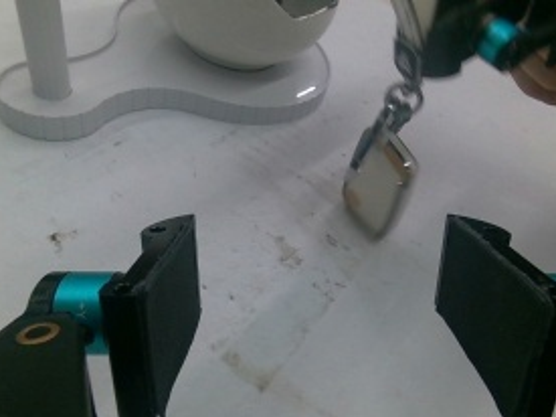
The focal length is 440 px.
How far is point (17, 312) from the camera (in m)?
0.183
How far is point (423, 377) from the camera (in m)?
0.219
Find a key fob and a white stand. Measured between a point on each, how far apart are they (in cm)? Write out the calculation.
Key fob: at (383, 167), depth ~ 24.0 cm
White stand: at (142, 73), depth ~ 28.6 cm
Difference across the image ~ 16.2 cm
Depth difference = 28.6 - 24.0 = 4.6 cm
Distance = sqrt(difference across the image**2 + depth difference**2) = sqrt(16.2**2 + 4.6**2) = 16.8 cm
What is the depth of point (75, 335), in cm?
7.0
